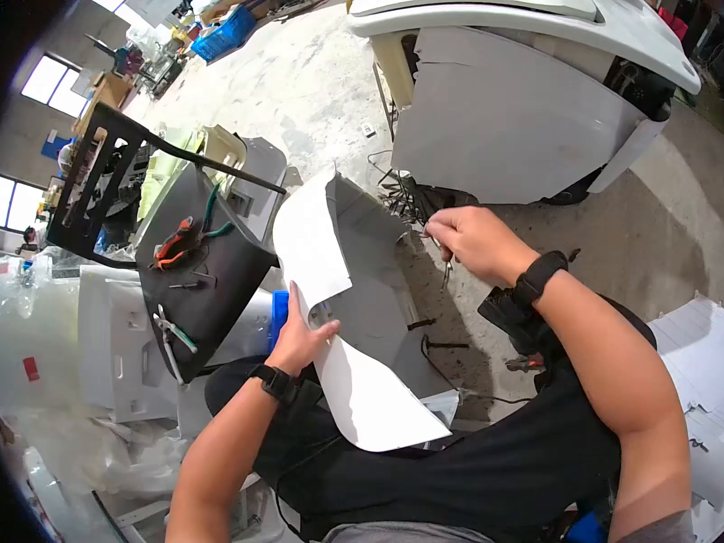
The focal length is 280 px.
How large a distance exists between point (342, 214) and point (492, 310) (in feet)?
1.380

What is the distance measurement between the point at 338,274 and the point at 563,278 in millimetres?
327

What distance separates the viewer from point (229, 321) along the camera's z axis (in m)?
0.491

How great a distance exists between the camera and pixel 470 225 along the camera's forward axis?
27.5 cm

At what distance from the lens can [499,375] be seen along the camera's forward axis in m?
0.673

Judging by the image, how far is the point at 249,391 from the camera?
0.310m

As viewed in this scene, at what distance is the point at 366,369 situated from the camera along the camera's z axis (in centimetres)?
40.2

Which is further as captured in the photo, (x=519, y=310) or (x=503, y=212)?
(x=503, y=212)

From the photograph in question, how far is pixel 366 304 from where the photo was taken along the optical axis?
2.046ft

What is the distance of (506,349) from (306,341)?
22.86 inches

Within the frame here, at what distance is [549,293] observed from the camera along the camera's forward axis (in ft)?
0.698

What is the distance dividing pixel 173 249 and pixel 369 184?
63.6 cm

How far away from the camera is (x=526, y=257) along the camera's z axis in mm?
240

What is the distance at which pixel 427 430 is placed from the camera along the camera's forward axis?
337mm

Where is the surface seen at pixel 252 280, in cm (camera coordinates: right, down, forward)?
(-20.1, 1.4, 48.5)

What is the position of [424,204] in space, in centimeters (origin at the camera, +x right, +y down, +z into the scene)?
(17.6, -19.3, 77.2)

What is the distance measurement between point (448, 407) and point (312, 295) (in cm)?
32.7

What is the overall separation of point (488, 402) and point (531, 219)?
0.548m

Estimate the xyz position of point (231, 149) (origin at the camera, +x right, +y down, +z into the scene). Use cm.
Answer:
(-48.3, -44.3, 86.7)
